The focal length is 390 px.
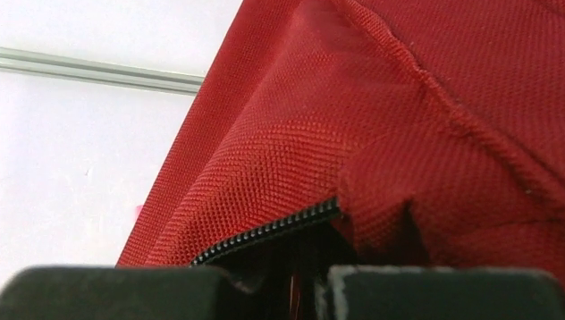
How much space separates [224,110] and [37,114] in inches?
26.59

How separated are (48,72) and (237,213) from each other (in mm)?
768

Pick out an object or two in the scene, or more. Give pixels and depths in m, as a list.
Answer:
- black zipper teeth [273, 234]: 0.086 m

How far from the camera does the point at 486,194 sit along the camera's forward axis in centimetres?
7.5

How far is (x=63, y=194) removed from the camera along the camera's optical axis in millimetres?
661

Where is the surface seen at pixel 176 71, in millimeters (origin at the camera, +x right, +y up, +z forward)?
(-209, 176, 770)

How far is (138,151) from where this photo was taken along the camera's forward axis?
0.729 metres

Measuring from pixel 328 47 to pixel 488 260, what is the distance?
7.7 cm

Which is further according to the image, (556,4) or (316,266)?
(556,4)

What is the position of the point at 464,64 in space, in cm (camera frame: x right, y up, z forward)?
(4.7, 2.5, 9.8)

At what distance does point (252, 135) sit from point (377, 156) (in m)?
0.037

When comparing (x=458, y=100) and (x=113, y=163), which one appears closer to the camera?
(x=458, y=100)

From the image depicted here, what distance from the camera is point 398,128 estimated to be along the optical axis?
8.7cm

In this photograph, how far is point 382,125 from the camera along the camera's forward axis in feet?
0.291

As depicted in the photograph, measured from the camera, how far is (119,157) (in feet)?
2.343

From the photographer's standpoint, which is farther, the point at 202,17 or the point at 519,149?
the point at 202,17

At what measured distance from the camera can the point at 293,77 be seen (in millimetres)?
120

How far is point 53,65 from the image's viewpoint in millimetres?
717
